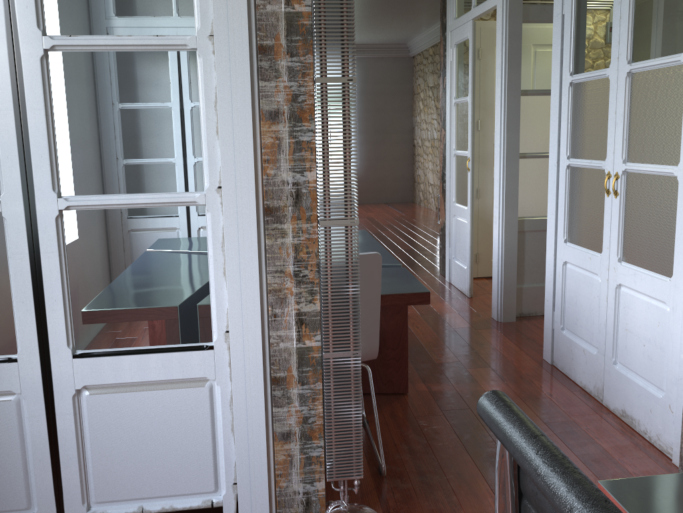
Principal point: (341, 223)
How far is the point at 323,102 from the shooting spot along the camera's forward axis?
164 centimetres

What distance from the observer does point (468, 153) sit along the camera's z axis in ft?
15.4

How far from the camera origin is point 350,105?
1.65m

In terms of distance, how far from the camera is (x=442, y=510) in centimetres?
211

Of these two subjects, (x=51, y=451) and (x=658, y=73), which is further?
(x=658, y=73)

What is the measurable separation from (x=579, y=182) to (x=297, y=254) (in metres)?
1.94

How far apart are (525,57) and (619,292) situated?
1.95 metres

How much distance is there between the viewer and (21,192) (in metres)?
1.62

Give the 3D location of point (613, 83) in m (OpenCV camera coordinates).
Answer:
(1.24, -0.64, 2.70)

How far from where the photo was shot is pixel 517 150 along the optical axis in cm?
402

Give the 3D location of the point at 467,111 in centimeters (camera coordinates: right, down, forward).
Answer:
(101, -89, 471)

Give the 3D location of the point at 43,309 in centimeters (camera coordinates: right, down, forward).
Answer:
(-84, 24, 167)

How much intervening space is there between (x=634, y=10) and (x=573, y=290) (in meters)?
1.41

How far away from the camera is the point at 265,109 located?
1645 millimetres

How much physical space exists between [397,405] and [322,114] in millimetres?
1785

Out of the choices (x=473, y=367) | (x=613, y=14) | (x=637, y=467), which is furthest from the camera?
(x=473, y=367)

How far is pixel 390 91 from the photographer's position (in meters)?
11.3

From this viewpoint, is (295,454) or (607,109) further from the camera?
(607,109)

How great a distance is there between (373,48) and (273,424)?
10116 mm

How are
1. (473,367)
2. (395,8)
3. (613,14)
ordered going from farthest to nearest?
(395,8) → (473,367) → (613,14)

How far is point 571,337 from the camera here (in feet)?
10.4

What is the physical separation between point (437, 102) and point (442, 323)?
20.4 ft

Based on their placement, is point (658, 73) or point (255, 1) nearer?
point (255, 1)
